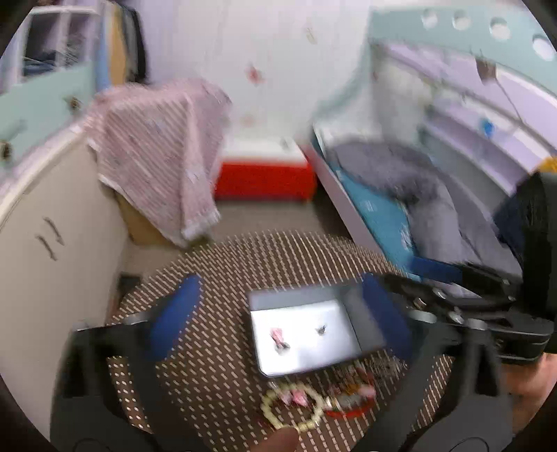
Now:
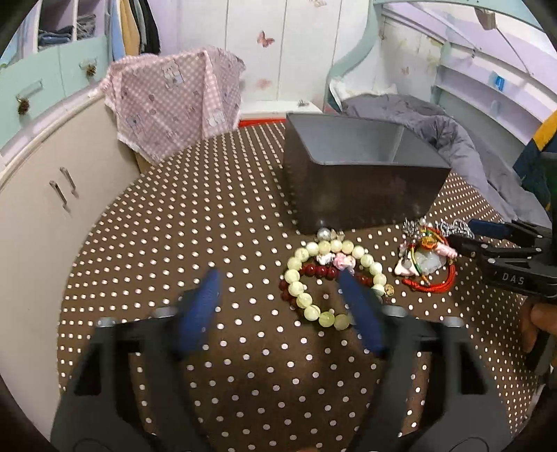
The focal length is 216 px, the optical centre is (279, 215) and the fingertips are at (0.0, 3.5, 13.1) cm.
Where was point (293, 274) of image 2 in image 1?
[267, 408]
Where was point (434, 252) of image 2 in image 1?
[356, 394]
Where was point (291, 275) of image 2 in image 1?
[265, 409]
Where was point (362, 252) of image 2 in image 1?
[310, 390]
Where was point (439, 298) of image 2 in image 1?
[354, 421]
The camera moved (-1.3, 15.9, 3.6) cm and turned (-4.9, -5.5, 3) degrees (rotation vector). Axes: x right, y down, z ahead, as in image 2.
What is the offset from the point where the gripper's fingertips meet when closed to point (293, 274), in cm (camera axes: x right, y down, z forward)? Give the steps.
Same point in image 1: (267, 408)
Lens distortion: too large to triangulate
Estimated depth ≈ 13.8 cm
Right of the camera = (x − centre x) × depth / focal length = (293 − 279) × 13.8 / 216 = 0.9 cm
Down from the camera = (y − centre y) × depth / focal length = (274 − 215) × 13.8 / 216 = 3.8 cm
Offset = (right, down, depth) − fingertips = (0.9, 3.8, 13.8) − (0.0, 3.5, 13.1) = (0.9, 0.3, 0.7) cm
Between the fingers? maybe
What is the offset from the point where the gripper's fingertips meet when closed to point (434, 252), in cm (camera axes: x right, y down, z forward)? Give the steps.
Same point in image 1: (356, 394)
Lens distortion: too large to triangulate
Estimated depth ≈ 15.0 cm
Right of the camera ≈ 13.5 cm
Down from the camera ≈ 3.3 cm
Offset = (right, down, depth) − fingertips = (13.5, 3.3, 15.0) − (0.0, 3.5, 13.1) = (13.5, -0.2, 1.9) cm
Between the fingers? no
